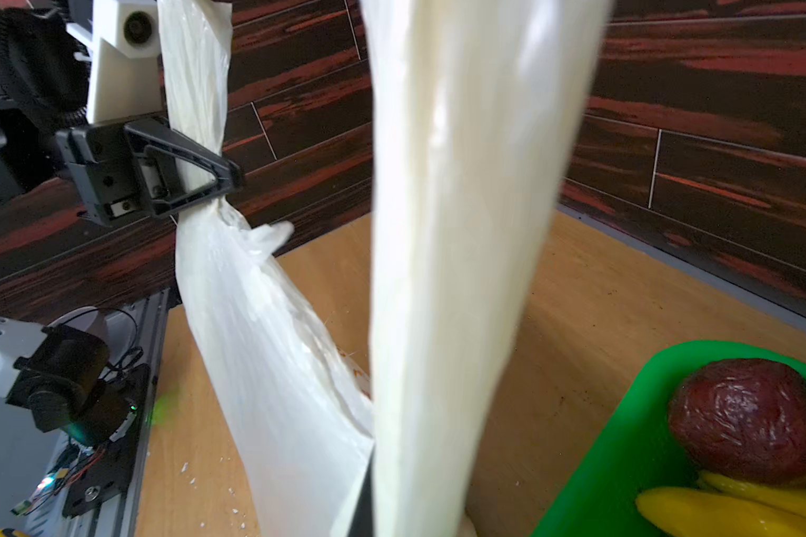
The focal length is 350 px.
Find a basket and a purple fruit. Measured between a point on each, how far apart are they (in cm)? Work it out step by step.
Basket: at (602, 487), depth ~ 22.9 cm
Purple fruit: at (749, 423), depth ~ 21.5 cm
Difference across the image ~ 9.3 cm
Depth difference = 22.9 - 21.5 = 1.4 cm
Straight-line distance = sqrt(difference across the image**2 + depth difference**2) = sqrt(9.3**2 + 1.4**2) = 9.4 cm
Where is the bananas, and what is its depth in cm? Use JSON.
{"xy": [749, 525], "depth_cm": 19.3}
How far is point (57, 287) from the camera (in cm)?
66.7
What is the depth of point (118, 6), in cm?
20.8
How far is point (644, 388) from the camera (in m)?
0.263
